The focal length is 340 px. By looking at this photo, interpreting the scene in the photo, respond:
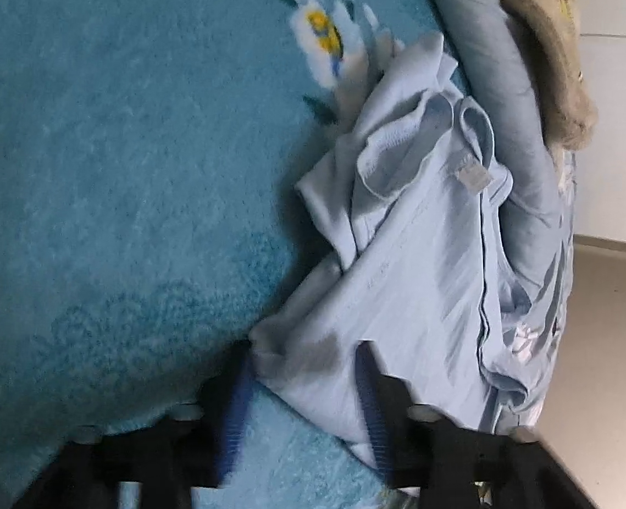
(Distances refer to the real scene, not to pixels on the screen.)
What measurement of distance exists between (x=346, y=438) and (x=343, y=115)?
0.437 ft

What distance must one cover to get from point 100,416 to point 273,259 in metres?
0.069

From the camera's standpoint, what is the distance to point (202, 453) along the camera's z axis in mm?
61

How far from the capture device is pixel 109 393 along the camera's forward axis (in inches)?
2.71

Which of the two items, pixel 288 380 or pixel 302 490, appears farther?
pixel 302 490

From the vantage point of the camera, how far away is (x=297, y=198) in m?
0.107

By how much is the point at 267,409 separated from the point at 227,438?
42mm

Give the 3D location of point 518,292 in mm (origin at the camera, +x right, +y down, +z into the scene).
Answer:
(210, 38, 299)

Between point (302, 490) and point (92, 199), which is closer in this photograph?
point (92, 199)

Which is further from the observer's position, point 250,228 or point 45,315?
point 250,228

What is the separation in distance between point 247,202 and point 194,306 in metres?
0.032

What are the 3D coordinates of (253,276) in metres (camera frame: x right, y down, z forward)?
(-0.018, 0.006, 0.098)

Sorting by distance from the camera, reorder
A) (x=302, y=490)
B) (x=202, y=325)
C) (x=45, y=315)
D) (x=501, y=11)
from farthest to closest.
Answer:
(x=501, y=11) → (x=302, y=490) → (x=202, y=325) → (x=45, y=315)

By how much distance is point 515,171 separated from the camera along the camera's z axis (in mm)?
248

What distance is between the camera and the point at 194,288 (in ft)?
0.275

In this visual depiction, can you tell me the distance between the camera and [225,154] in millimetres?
85

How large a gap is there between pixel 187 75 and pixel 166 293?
5.6 cm

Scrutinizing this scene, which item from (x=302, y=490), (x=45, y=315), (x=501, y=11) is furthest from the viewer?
(x=501, y=11)

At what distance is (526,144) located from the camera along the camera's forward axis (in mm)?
226

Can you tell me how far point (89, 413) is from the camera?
65 millimetres

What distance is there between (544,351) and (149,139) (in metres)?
0.481

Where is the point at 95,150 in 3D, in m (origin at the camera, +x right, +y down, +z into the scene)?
(-0.047, -0.023, 0.060)

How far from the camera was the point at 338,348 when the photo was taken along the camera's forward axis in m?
0.113
